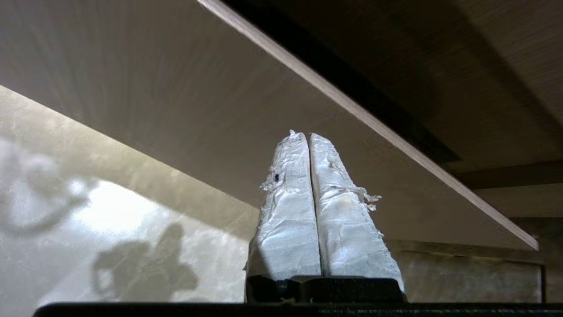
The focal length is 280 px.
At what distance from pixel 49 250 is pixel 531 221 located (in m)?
0.542

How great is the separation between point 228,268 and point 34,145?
342 millimetres

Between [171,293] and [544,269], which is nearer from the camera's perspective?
[544,269]

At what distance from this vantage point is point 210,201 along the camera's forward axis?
19.66 inches

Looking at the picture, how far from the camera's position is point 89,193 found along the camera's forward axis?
0.406 m

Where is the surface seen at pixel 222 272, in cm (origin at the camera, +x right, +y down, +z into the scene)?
(-10.3, 19.7, 48.9)

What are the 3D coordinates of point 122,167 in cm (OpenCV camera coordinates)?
(-24.4, 1.4, 43.3)

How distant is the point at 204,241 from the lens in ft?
1.581

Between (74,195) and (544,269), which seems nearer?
(544,269)

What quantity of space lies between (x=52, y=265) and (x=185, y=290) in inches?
7.25

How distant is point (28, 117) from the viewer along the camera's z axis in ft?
1.268

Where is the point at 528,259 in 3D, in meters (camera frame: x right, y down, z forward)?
(0.201, 0.082, 0.226)

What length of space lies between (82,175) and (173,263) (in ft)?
0.616

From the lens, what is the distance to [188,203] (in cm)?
47.9

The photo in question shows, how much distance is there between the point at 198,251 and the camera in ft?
1.555

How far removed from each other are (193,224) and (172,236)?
38 millimetres

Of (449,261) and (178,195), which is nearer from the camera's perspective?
(449,261)

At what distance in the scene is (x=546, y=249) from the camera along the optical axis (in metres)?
0.220

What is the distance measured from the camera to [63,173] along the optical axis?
395 millimetres

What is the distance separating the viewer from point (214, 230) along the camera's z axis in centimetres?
49.4

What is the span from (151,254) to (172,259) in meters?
0.033
